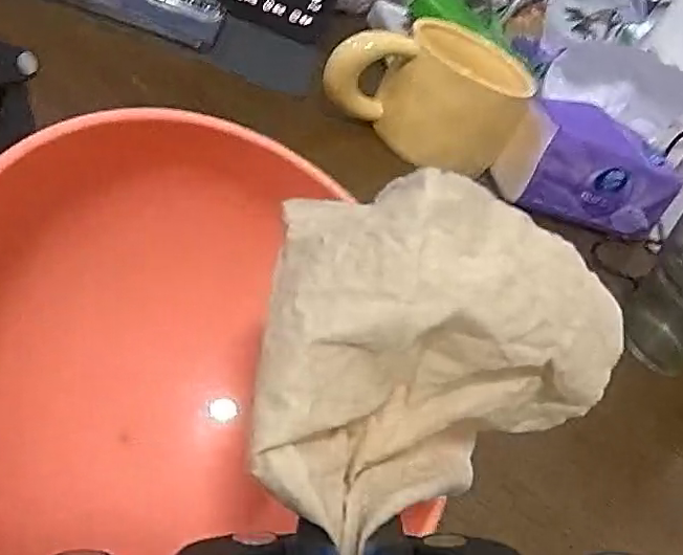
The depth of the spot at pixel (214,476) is 8.2 in.
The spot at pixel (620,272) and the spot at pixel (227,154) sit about 15.6 in from each other.
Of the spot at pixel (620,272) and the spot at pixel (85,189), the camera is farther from the spot at pixel (620,272).
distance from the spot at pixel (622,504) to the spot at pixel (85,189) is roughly 11.3 in
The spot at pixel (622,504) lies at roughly 13.7 in from the camera.
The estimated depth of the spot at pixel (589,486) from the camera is 13.6 in.
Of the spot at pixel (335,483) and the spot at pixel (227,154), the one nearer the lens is the spot at pixel (335,483).
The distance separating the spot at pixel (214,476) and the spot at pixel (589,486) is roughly 8.2 in.
